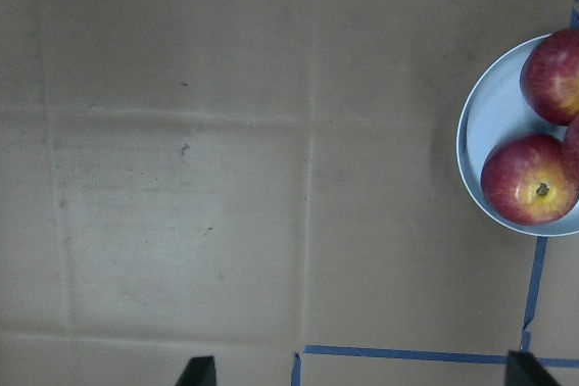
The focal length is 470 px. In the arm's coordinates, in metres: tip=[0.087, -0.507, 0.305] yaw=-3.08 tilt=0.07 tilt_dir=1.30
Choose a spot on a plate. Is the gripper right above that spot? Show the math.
Plate: pixel (496, 114)
Going straight down, the gripper lands at: (344, 201)
Error right in the picture ≈ 0.140 m
Error up in the picture ≈ 0.080 m
Picture right, in the arm's axes = (cos(yaw), sin(yaw)) = (cos(-3.08), sin(-3.08)) = (-0.998, -0.062)
Picture up, in the arm's axes = (-sin(yaw), cos(yaw)) = (0.062, -0.998)
Move = error right · picture right + error up · picture up = 0.140 · (-0.998, -0.062) + 0.080 · (0.062, -0.998) = (-0.135, -0.089) m
New position = tip + move = (0.087, -0.507) + (-0.135, -0.089) = (-0.048, -0.596) m
Length of the move = √((-0.135)² + (-0.089)²) = 0.162 m
Lined up (within 0.02 m)? 0.162 ≥ 0.02, so no
